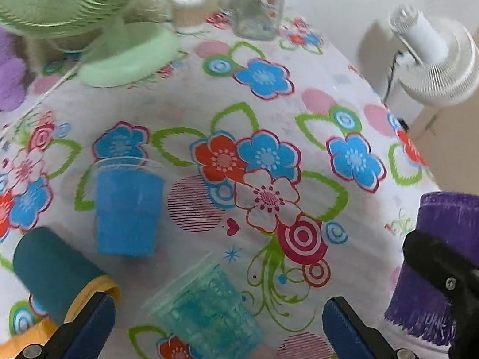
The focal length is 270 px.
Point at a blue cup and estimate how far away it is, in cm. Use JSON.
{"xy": [128, 212], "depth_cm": 21.7}
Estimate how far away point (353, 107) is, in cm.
33.2
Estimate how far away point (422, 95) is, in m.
0.497
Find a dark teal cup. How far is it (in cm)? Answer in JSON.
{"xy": [55, 278], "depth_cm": 19.8}
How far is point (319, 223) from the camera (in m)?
0.269
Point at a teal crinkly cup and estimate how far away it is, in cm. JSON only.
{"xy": [214, 318], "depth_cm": 18.2}
